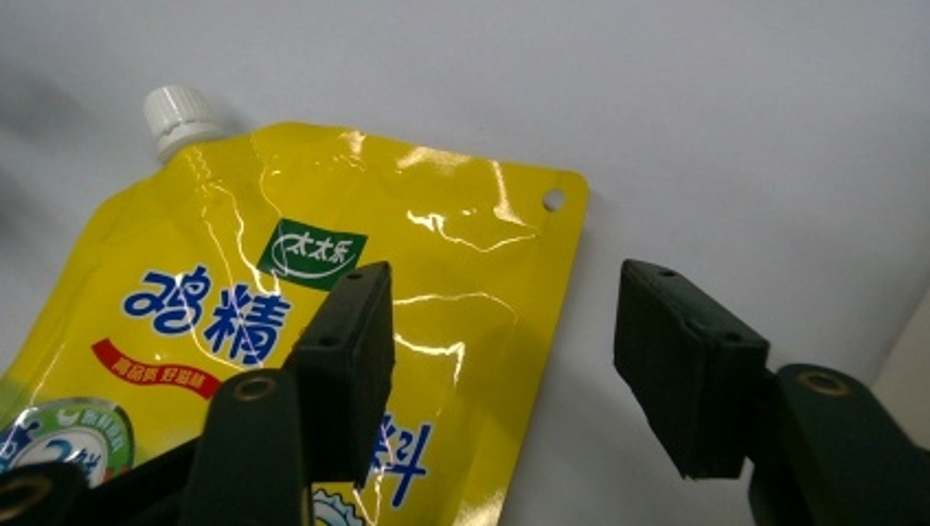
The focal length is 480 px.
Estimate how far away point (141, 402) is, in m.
0.134
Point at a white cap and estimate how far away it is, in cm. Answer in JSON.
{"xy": [178, 115], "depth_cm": 14.9}
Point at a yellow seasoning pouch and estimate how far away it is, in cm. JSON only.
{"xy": [213, 253], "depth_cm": 14.7}
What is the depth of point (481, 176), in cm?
14.5
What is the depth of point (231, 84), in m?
0.180
